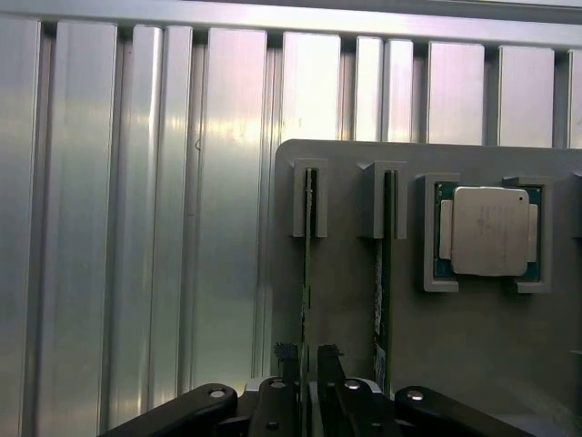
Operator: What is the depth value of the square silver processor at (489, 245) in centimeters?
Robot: around 17.2cm
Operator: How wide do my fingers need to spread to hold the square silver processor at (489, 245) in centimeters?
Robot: around 3.8cm
